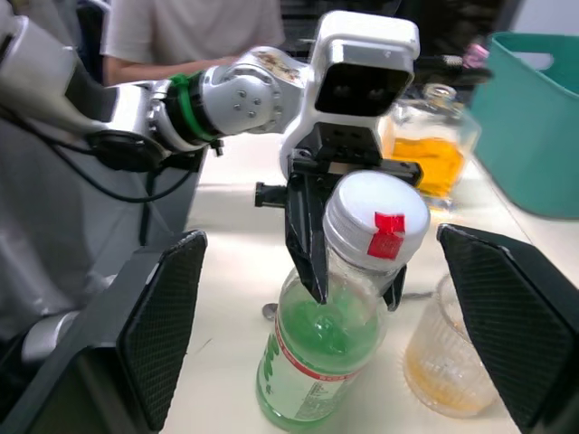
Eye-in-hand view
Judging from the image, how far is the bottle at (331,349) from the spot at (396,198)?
roughly 8.8 cm
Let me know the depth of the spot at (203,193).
roughly 42.4 cm
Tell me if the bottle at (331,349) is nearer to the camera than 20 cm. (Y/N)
Y
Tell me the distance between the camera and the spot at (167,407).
roughly 7.4 cm
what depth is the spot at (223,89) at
roughly 27.1 cm
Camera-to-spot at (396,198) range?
roughly 12.6 cm
